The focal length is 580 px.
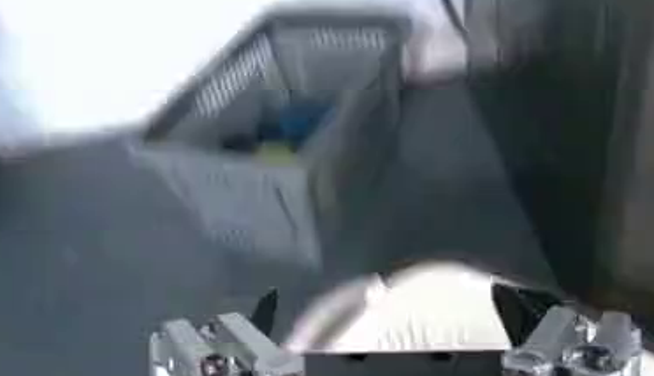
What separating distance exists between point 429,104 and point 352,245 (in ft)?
1.308

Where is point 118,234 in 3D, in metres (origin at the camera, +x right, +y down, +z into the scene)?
(-0.367, 0.081, 1.056)

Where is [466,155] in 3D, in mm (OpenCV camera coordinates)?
(244, -57, 997)

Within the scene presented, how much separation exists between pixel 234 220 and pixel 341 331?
0.382m

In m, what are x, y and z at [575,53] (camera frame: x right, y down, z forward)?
(0.228, -0.123, 0.512)

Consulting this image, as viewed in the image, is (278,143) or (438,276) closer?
(438,276)

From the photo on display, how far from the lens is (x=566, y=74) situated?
0.549m

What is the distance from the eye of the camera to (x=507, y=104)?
847 mm

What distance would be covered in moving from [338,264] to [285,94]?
42.2cm

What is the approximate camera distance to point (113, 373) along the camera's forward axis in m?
0.819

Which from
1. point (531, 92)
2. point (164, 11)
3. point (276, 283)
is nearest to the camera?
point (531, 92)

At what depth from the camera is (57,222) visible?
3.705ft

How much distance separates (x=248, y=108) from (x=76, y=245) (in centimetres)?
39.0

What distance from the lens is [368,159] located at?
36.90 inches

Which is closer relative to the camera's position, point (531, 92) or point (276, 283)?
point (531, 92)

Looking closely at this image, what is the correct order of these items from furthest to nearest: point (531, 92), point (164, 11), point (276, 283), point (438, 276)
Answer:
point (164, 11) > point (276, 283) > point (531, 92) > point (438, 276)

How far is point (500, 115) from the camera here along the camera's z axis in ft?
2.973

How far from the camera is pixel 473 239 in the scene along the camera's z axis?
84.3 centimetres

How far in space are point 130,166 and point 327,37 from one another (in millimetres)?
490

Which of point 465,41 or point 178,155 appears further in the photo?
point 465,41

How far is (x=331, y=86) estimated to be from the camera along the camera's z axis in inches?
43.69

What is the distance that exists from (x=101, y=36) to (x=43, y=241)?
425mm

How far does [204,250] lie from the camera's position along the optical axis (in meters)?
0.966
